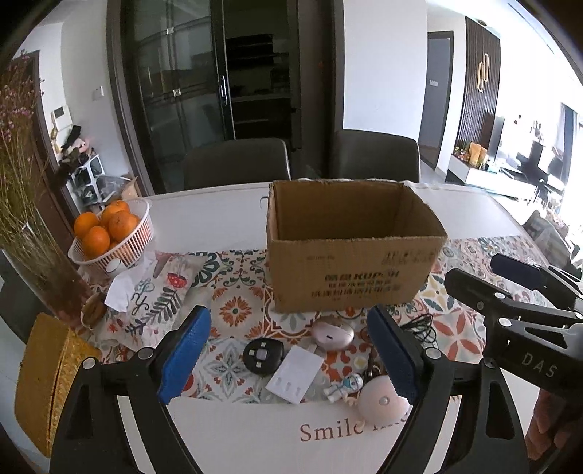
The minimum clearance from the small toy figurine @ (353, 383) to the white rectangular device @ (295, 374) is 2.0 centimetres.
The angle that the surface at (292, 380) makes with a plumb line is 88°.
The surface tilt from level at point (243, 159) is 61°.
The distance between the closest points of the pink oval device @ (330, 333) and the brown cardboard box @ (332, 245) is 1.4 centimetres.
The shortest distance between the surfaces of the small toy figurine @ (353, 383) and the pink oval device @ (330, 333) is 4.1 centimetres.
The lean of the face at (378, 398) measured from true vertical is 74°.
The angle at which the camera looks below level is 41°.
